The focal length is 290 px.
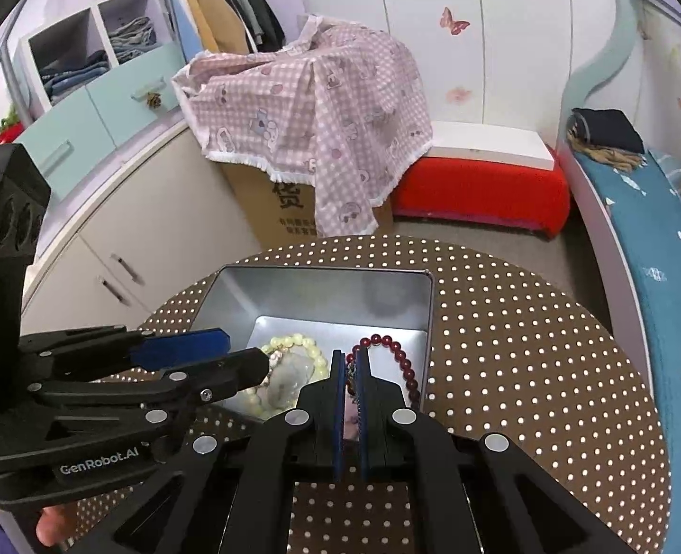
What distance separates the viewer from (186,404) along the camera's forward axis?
8.5 cm

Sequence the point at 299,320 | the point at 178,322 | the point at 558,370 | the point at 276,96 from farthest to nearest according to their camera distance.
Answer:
the point at 276,96 → the point at 178,322 → the point at 299,320 → the point at 558,370

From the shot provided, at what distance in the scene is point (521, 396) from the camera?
0.156 m

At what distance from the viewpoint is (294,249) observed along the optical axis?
0.970 ft

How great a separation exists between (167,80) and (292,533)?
1.104 metres

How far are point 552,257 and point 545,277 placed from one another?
13.5cm

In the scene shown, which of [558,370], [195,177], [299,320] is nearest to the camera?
[558,370]

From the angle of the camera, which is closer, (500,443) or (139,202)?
(500,443)

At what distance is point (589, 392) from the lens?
13.8 centimetres

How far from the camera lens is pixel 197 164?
0.793 m

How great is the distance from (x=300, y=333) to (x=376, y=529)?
6.07 inches

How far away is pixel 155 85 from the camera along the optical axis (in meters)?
0.639

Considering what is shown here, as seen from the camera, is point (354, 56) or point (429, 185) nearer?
point (354, 56)

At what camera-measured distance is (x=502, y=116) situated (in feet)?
3.473

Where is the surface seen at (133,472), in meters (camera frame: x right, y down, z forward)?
(-0.056, 0.051, 0.051)

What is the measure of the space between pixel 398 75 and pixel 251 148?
58.2 cm

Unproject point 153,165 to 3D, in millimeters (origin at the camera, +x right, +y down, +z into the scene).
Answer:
(-517, -314, 649)

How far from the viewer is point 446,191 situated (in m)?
1.094

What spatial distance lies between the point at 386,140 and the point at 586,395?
926 millimetres

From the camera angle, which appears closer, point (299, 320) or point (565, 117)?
point (299, 320)

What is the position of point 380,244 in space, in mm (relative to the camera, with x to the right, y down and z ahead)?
(37, -31, 273)

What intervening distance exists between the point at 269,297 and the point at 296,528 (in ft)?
0.540

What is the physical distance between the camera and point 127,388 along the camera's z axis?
7.5 centimetres
